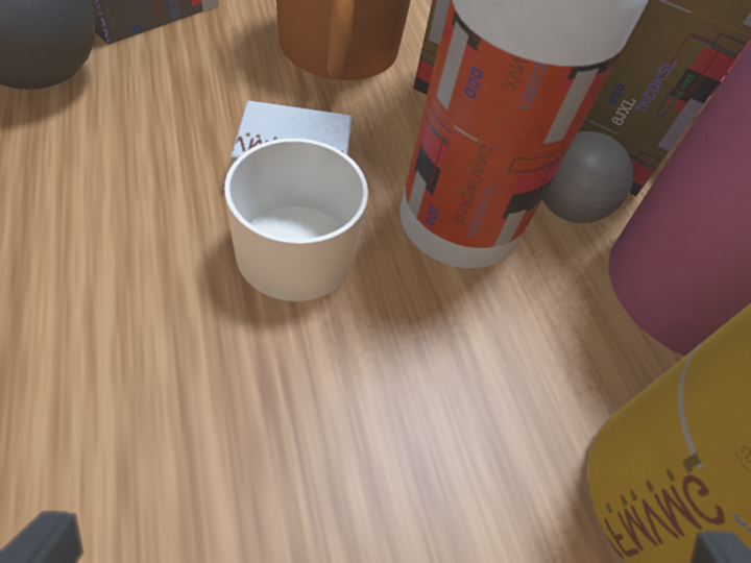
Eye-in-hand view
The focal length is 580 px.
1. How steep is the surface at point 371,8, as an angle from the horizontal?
88 degrees.
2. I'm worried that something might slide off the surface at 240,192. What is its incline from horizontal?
89 degrees.
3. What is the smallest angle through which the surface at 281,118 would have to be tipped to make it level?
0 degrees.
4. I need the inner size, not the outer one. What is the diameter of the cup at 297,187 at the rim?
2.0 inches.
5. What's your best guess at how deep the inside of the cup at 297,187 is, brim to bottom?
1.5 inches.
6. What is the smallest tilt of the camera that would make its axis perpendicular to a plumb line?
55 degrees.
